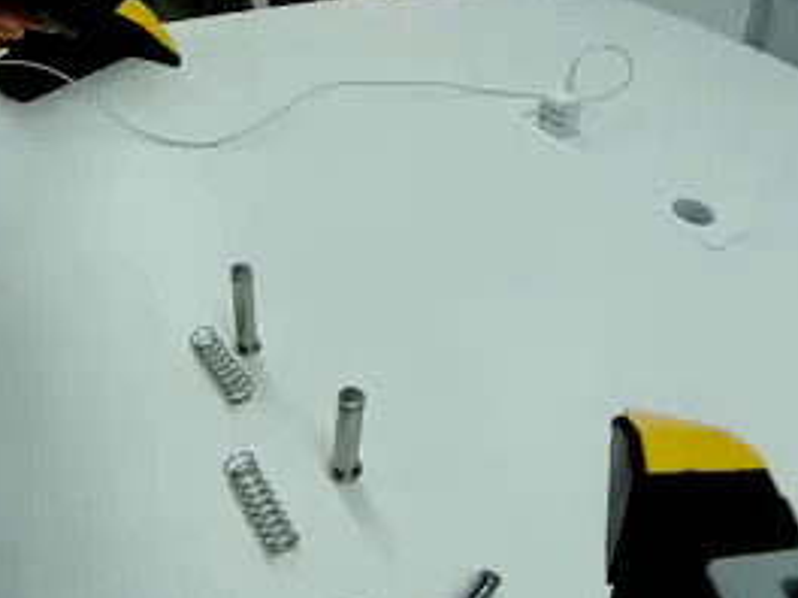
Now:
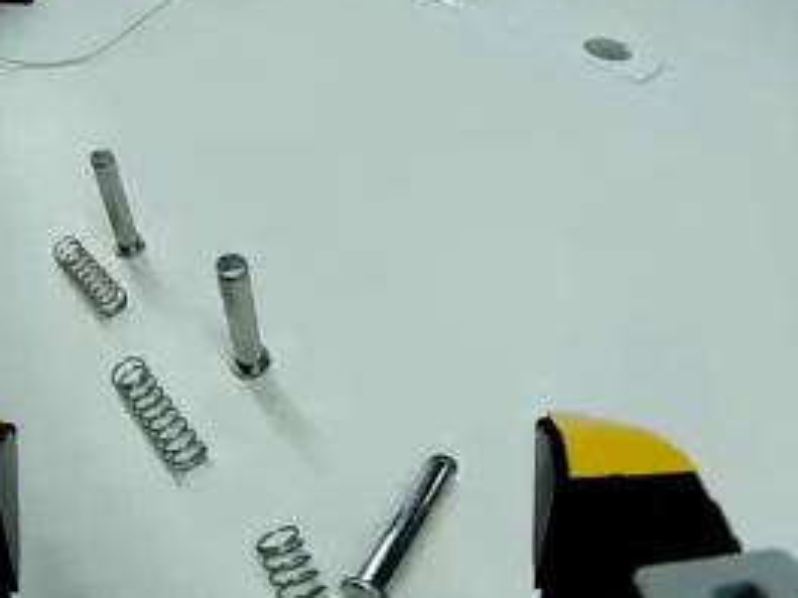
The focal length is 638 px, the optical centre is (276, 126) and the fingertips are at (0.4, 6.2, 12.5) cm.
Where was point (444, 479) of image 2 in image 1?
[488, 590]
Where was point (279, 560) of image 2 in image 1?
out of view
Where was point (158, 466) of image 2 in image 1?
[255, 547]
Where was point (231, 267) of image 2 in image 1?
[351, 399]
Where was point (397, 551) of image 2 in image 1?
out of view
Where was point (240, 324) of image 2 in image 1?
[344, 440]
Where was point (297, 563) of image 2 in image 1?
out of view
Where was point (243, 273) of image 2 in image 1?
[359, 405]
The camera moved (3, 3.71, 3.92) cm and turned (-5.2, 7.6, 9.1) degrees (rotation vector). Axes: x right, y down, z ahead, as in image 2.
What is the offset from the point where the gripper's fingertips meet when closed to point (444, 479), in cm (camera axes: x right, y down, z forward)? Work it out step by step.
Same point in image 1: (488, 590)
Lens distortion: too large to triangulate
Estimated depth ≈ 18.7 cm
Right of the camera ≈ 5.7 cm
Down from the camera ≈ 12.0 cm
Offset = (right, down, depth) - fingertips = (5.7, 12.0, 18.7) - (0.4, 6.2, 12.5) = (5.3, 5.8, 6.2) cm
If I closed now, would that point be between the fingertips? no
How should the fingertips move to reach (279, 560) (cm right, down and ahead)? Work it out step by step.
Same point in image 1: out of view, so can't triangulate
Estimated depth ≈ 17.3 cm
Right of the camera ≈ 0.1 cm
Down from the camera ≈ 14.2 cm
Offset = (right, down, depth) - fingertips = (0.1, 14.2, 17.3) - (0.4, 6.2, 12.5) = (-0.3, 8.0, 4.8) cm
If I closed now, would that point be between the fingertips? no
